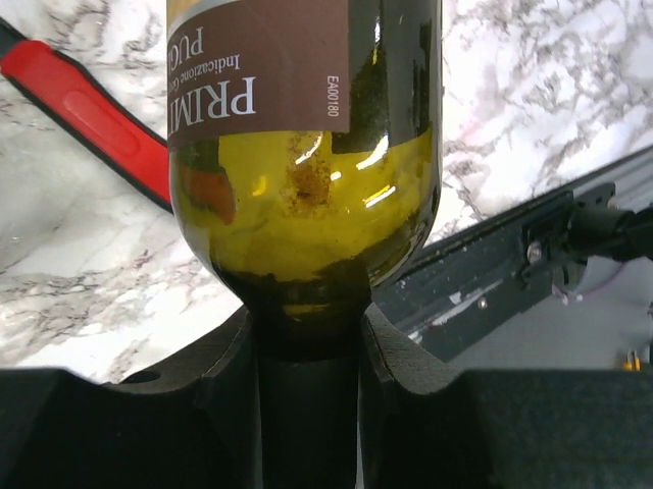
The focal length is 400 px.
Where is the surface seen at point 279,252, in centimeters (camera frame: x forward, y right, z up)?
(8.9, -1.1, -0.1)

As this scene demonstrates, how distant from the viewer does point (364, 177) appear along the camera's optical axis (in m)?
0.088

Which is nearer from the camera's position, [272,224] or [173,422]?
[173,422]

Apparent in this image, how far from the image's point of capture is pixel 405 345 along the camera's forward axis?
0.301 feet

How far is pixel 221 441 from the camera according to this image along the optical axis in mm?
79

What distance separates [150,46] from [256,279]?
0.215 m

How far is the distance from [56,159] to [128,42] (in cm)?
8.0

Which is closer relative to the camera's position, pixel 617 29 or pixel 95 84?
pixel 95 84

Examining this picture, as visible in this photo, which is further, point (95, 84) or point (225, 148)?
point (95, 84)

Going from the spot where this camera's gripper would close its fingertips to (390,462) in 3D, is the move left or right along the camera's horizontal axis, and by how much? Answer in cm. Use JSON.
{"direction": "right", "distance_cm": 1.7}

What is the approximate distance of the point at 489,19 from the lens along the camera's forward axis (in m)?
0.377

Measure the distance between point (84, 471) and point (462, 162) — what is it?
1.330ft

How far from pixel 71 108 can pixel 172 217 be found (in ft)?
0.277

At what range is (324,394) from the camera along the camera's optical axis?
0.349 feet

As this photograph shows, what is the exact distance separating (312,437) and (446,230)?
33.2 cm

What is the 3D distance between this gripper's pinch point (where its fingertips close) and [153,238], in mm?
161

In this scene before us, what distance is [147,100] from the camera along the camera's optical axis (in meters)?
0.244

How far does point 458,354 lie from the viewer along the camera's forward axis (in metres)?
0.456

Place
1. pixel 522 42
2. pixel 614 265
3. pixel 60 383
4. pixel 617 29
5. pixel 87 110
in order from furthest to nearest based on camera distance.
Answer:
pixel 614 265 → pixel 617 29 → pixel 522 42 → pixel 87 110 → pixel 60 383

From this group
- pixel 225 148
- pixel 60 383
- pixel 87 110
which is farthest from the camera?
pixel 87 110

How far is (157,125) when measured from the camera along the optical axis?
25.0cm

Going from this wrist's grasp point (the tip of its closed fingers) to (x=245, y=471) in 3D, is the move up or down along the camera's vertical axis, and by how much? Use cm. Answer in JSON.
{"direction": "down", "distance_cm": 3.8}

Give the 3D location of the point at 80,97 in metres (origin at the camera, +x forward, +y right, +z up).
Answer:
(0.212, -0.134, 0.082)

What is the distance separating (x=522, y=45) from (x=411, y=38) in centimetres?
39.9

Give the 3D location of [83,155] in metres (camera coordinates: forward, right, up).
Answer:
(0.233, -0.145, 0.055)

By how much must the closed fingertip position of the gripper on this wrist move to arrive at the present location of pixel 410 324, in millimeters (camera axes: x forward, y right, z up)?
(258, 89, -58)

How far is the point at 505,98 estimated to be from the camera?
0.412 meters
